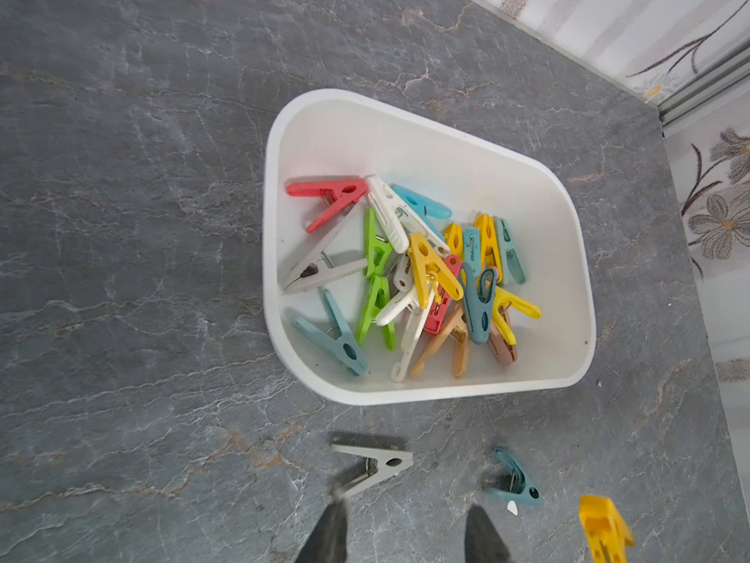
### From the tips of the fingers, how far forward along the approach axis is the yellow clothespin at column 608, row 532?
Only counting the approach direction, the yellow clothespin at column 608, row 532 is forward of the fingertip plane by 3.1 centimetres.

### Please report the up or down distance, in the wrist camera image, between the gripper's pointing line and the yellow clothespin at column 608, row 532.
Looking through the wrist camera, the vertical separation between the gripper's forward line and the yellow clothespin at column 608, row 532 is 5.3 centimetres down.

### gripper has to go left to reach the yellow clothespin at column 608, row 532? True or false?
false

